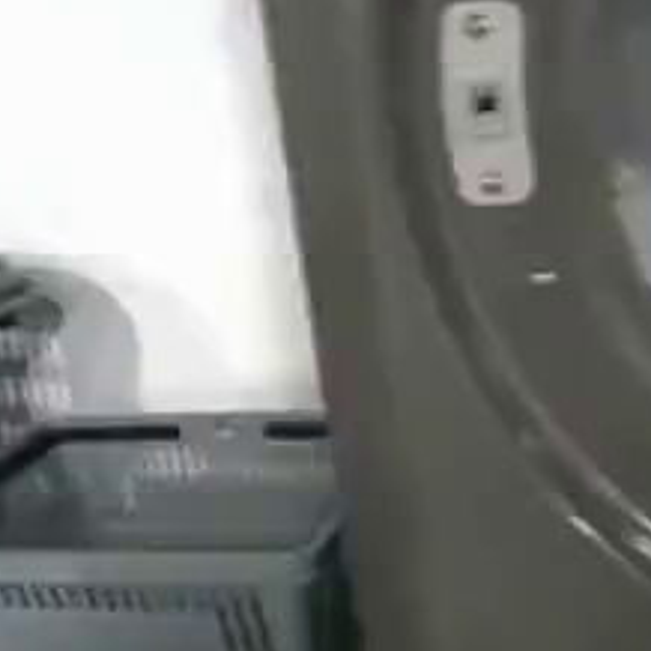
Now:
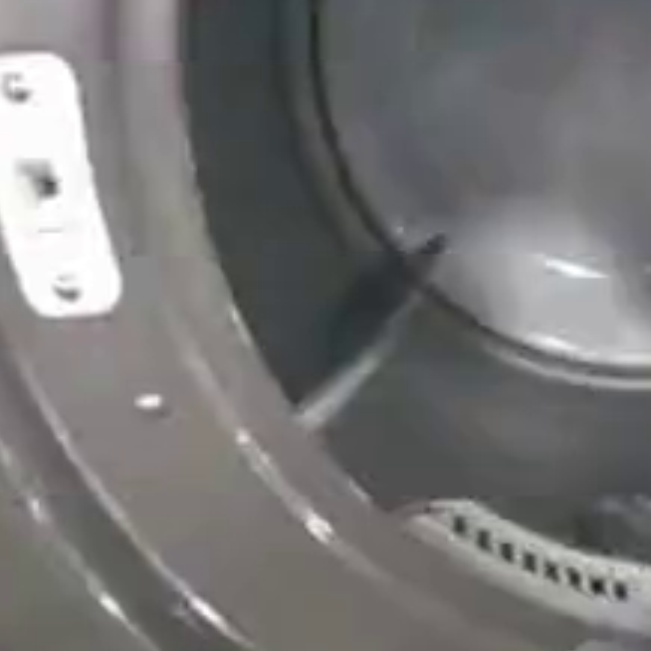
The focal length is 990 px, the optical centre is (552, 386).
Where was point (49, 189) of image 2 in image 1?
[488, 106]
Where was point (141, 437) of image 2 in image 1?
[535, 306]
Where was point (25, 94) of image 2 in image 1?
[483, 31]
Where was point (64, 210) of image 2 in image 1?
[497, 122]
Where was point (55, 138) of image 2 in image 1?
[500, 65]
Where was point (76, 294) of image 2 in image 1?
[498, 187]
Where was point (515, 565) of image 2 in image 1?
out of view
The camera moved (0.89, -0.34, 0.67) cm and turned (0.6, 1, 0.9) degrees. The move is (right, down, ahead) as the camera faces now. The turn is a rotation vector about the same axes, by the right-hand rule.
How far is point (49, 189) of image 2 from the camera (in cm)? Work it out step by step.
In image 1: (488, 106)
Lens distortion: small
Corrected for the turn = (488, 106) rotated by (-0.6, -1, -0.9) degrees = (467, 118)
Disparity in x = 467 - 49 = 418 px
Pixels from centre = 467 - 552 = -85 px
Depth = (focal length × move right - pixels from centre × move ahead) / disparity = (990 × 0.89 - (-85) × 0.67) / 418 = (881.1 - (-56.95)) / 418 = 938.05 / 418 = 2.2 cm
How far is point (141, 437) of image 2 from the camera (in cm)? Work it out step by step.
In image 1: (535, 306)
Lens distortion: small
Corrected for the turn = (535, 306) rotated by (-0.6, -1, -0.9) degrees = (517, 317)
Disparity in x = 517 - 141 = 376 px
Pixels from centre = 517 - 552 = -35 px
Depth = (focal length × move right - pixels from centre × move ahead) / disparity = (990 × 0.89 - (-35) × 0.67) / 376 = (881.1 - (-23.45)) / 376 = 904.55 / 376 = 2.4 cm
